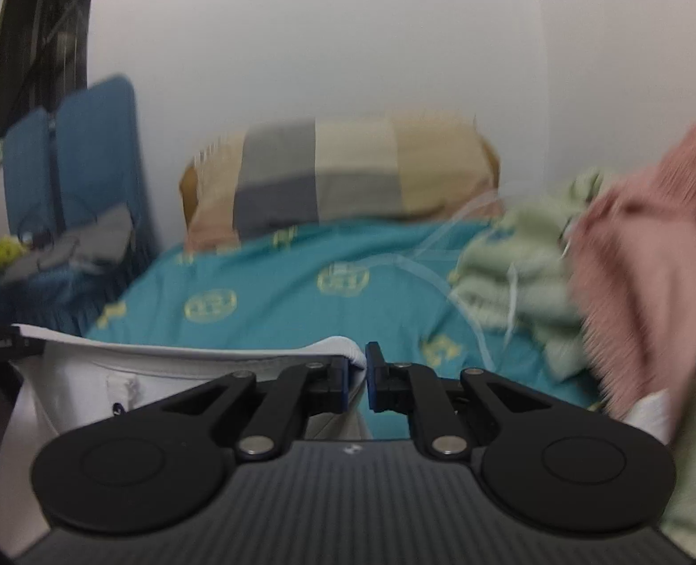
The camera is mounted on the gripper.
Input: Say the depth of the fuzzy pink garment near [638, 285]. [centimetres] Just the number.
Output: 17.7
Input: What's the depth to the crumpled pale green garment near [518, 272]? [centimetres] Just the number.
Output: 34.8
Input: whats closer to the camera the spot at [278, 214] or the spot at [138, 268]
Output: spot at [278, 214]
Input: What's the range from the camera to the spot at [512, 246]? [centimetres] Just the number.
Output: 37.2
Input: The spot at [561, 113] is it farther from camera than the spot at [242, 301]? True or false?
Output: true
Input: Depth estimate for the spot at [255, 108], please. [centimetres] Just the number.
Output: 79.0
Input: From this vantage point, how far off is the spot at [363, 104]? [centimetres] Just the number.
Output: 79.0
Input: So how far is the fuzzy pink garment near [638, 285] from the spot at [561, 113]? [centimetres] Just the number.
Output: 87.9
